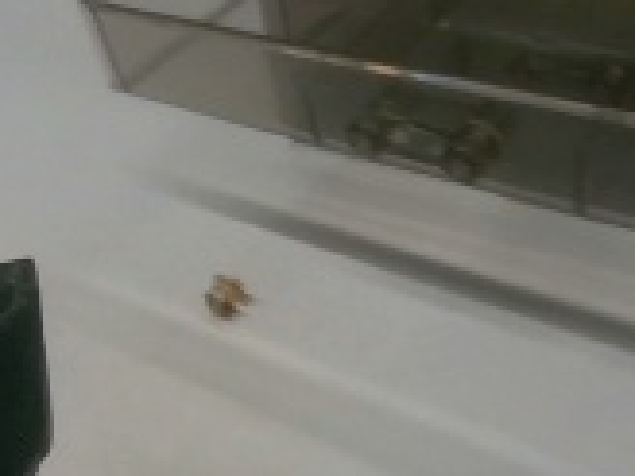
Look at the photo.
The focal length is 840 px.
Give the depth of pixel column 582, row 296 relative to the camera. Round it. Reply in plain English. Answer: About 10 in from the camera.
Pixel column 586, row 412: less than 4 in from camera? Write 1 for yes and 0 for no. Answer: 0
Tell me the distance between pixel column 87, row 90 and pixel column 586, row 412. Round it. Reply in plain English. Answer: Around 11 in.
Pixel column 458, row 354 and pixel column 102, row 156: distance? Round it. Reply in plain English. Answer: My estimate is 7 in.
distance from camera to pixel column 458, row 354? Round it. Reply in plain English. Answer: Roughly 10 in.
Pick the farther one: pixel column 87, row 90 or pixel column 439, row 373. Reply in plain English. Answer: That would be pixel column 87, row 90.
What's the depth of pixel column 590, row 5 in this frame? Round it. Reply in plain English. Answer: It's roughly 9 in from the lens.
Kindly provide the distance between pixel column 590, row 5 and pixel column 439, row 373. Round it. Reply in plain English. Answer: The distance is about 4 in.
